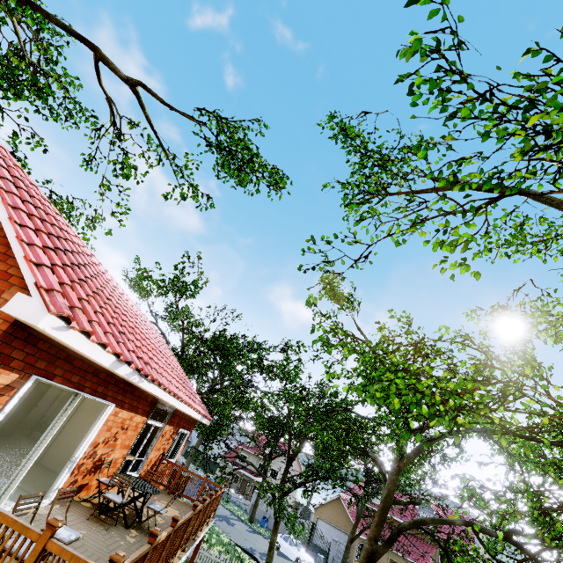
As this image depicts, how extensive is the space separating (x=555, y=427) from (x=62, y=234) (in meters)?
20.0

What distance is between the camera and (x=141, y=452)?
35.1 feet

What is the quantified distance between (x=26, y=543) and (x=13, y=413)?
7346 millimetres

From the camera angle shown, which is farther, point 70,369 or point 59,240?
point 59,240

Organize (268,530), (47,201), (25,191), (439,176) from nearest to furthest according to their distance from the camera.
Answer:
(439,176) → (25,191) → (47,201) → (268,530)

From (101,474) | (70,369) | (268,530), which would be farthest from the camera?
(268,530)

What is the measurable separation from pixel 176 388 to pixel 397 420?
8005 mm

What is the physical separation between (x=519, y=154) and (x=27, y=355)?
804cm

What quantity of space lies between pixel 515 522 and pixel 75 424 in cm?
2331

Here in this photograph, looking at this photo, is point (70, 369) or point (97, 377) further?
point (97, 377)

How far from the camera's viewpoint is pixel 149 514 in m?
8.03

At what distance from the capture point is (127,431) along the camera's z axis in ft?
26.9

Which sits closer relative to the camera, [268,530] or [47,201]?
[47,201]

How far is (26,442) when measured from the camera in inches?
364

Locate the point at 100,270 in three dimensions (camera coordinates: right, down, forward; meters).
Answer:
(-6.03, -0.37, 9.39)

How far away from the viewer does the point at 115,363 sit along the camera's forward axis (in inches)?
219

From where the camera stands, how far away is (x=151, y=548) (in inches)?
152

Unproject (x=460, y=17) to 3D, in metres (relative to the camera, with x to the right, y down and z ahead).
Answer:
(1.56, -2.30, 2.45)

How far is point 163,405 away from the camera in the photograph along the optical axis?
1000 cm

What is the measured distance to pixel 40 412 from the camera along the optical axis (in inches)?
432

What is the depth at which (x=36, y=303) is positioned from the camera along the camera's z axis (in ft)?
12.6

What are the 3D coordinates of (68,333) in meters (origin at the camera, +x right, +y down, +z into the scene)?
(-3.19, 0.78, 4.21)

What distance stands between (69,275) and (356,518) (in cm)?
3260
